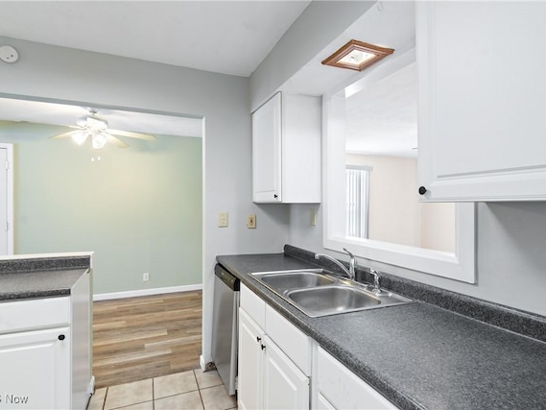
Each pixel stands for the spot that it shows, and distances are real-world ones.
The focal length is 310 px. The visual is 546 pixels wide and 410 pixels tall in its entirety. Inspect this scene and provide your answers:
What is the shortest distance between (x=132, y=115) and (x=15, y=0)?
182 centimetres

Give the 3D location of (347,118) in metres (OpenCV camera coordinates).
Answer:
(0.85, -0.97, 3.43)

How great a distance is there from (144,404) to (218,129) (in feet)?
6.54

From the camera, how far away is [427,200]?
0.92m

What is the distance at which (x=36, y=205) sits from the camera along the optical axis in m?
3.90

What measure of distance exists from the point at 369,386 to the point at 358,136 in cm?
386

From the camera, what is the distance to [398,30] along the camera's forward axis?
1278 millimetres

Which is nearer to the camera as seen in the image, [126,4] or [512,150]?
[512,150]

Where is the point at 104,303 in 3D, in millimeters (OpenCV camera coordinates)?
(-2173, 1274, 4013)

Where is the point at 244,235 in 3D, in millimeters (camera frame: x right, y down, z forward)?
(-235, 253, 2533)

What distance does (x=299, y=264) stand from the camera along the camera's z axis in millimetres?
2127

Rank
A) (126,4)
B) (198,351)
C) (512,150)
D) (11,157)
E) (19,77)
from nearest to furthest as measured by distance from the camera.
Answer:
(512,150) < (126,4) < (19,77) < (198,351) < (11,157)

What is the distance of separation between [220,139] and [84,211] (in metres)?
2.66

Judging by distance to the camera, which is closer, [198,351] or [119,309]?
[198,351]

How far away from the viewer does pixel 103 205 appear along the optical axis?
13.6ft

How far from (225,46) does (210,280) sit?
5.57 feet

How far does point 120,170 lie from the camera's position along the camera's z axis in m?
4.22

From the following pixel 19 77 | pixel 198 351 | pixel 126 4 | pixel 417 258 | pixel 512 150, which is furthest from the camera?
pixel 198 351

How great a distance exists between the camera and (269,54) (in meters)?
2.13

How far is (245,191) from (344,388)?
6.05 ft

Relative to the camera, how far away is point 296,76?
70.1 inches

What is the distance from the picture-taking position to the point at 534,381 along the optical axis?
707 mm

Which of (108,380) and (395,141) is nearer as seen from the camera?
(108,380)
